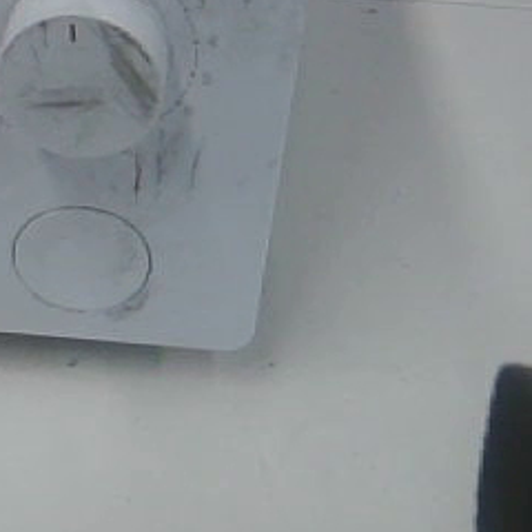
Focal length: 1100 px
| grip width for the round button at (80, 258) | 1.4 in |
